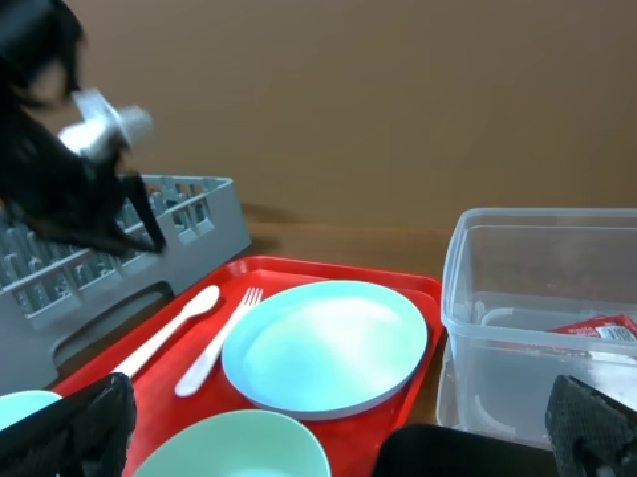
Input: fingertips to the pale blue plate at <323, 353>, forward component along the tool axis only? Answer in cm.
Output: 24.0
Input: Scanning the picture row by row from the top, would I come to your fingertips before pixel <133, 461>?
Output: yes
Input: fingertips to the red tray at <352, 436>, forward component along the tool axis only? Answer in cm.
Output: 14.9
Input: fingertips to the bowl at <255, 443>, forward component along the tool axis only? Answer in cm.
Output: 12.4
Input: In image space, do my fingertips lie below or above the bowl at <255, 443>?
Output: above
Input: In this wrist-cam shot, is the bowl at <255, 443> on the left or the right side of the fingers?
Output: left
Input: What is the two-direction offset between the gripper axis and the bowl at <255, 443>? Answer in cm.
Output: left: 5.6; down: 16.5
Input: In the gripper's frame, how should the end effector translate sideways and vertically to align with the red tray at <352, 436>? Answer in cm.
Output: right: 0.7; down: 18.7
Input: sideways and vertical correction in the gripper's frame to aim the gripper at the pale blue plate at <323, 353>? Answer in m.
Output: left: 0.018; down: 0.187
